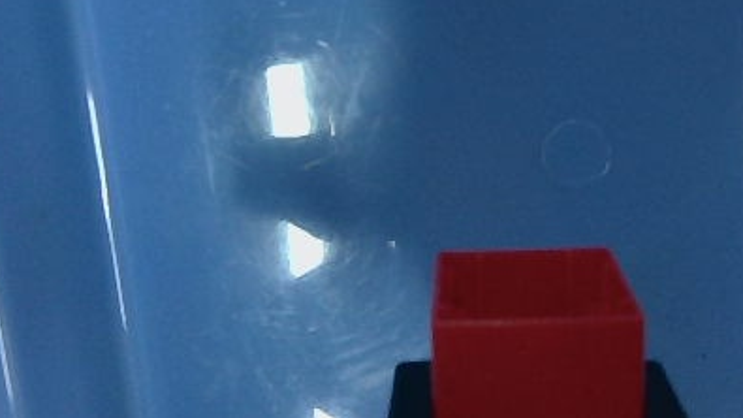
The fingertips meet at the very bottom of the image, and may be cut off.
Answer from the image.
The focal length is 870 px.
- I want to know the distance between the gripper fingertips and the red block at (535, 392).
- It's 3.2 centimetres.
